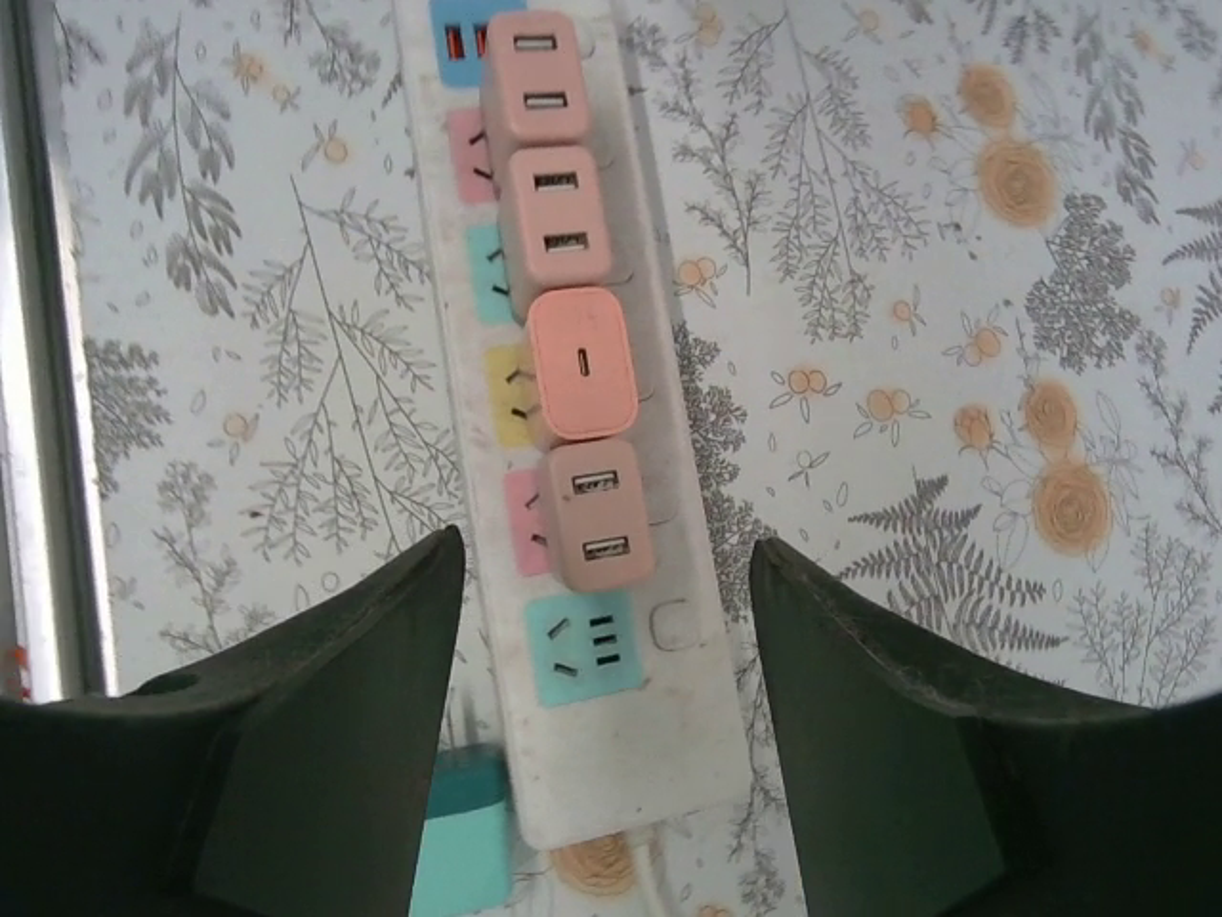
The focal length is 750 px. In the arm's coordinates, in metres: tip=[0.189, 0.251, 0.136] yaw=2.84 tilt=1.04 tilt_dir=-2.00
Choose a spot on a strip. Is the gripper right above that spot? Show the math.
Strip: at (694, 746)
Where the gripper would land: (565, 557)
Gap right in the image ≈ 0.050 m
Gap up in the image ≈ -0.060 m
Image right, in the arm's axes = (cos(yaw), sin(yaw)) = (cos(2.84), sin(2.84)) = (-0.955, 0.297)
Image up, in the arm's axes = (-sin(yaw), cos(yaw)) = (-0.297, -0.955)
Move = gap right × image right + gap up × image up = 0.050 × (-0.955, 0.297) + (-0.060) × (-0.297, -0.955) = (-0.030, 0.072) m
New position = tip + move = (0.189, 0.251) + (-0.030, 0.072) = (0.159, 0.323) m
Length of the move = √((-0.030)² + 0.072²) = 0.078 m
Lined up (within 0.02 m)? 0.078 ≥ 0.02, so no
